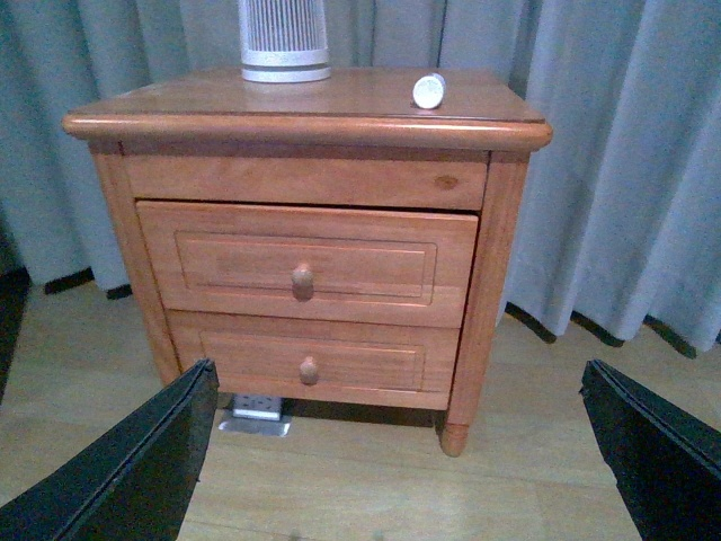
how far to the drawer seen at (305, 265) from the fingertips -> My estimate: 41.6 centimeters.
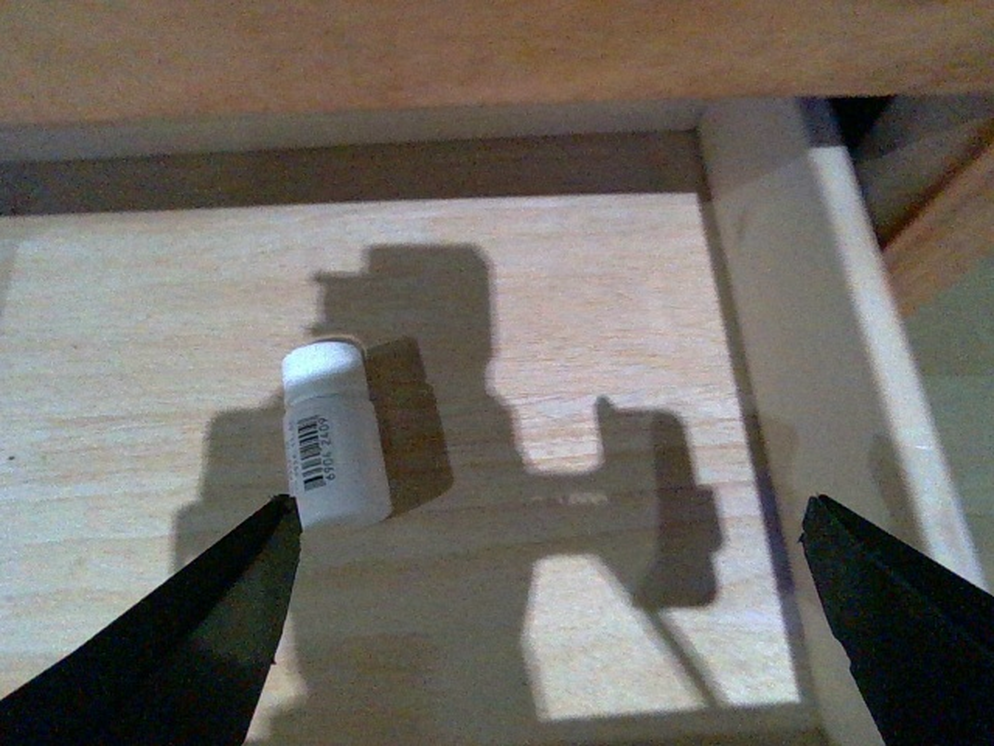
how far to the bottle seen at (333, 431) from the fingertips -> My estimate: 10.6 centimeters.
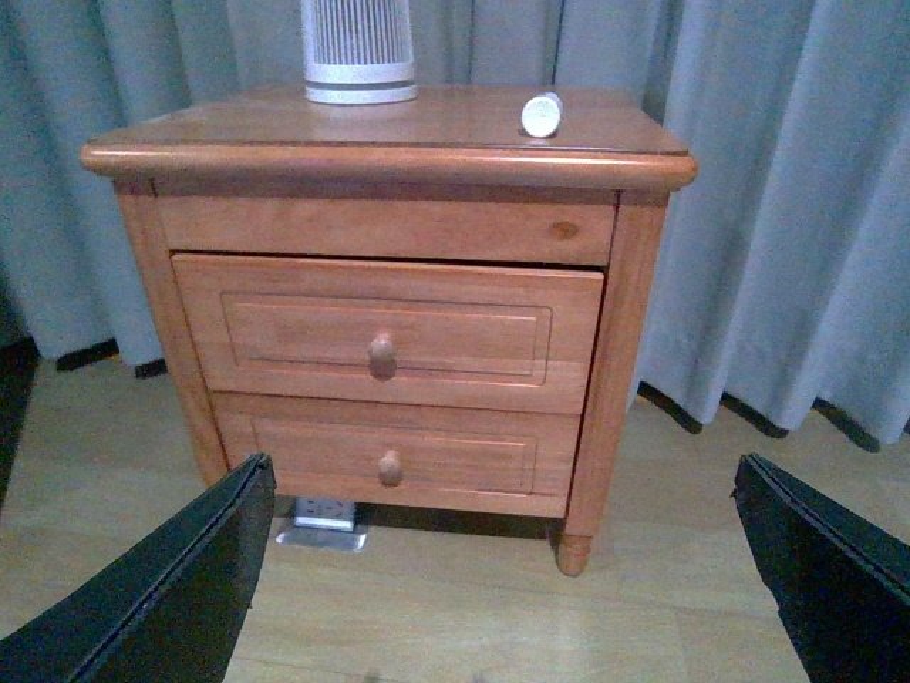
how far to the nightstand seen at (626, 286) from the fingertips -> My estimate: 39.8 centimeters.
